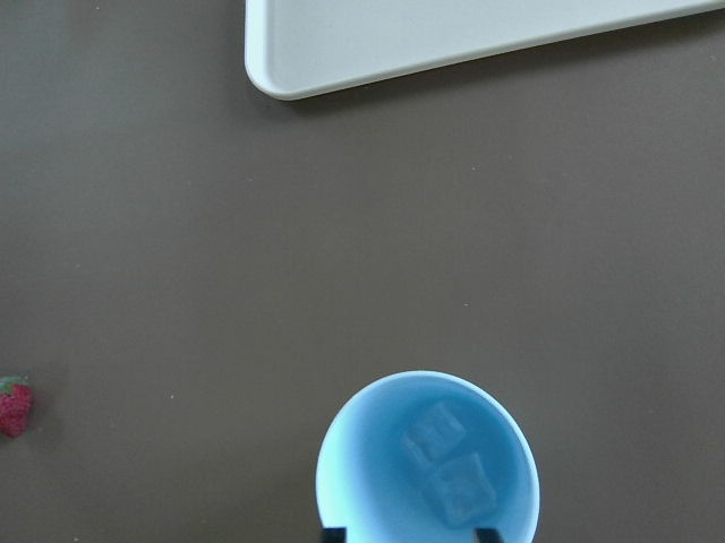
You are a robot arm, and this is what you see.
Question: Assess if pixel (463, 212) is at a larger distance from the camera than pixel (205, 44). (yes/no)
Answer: no

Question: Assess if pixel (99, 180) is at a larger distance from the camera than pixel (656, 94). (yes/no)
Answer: yes

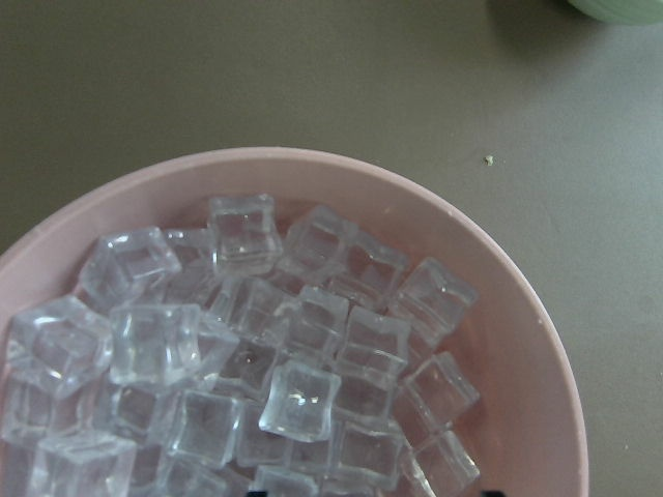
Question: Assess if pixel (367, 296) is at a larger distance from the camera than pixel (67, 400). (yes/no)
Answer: yes

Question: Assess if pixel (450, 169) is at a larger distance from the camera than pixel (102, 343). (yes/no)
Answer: yes

